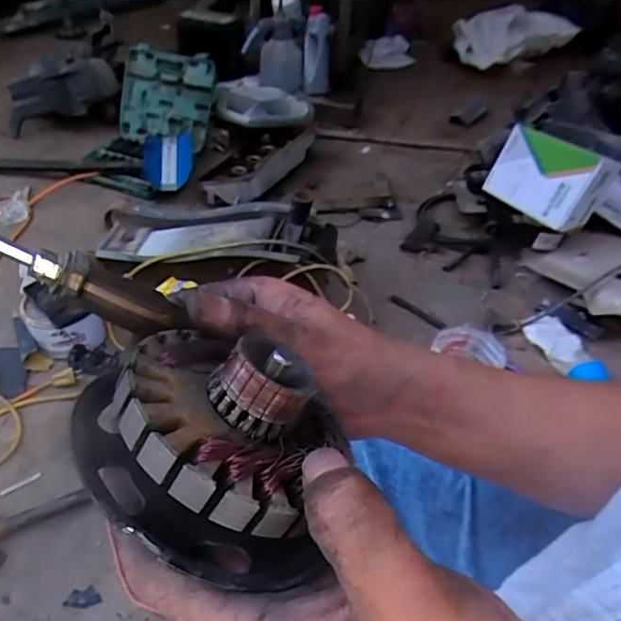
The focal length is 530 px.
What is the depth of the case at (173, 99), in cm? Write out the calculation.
Edges: (161, 50), (142, 143)
Actual size ≈ 28.7 cm
Size in the image = √((161 − 142)² + (143 − 50)²) = 95 px
Depth = focal length × actual size / size in the image = 530 × 28.7 / 95 = 160.1 cm
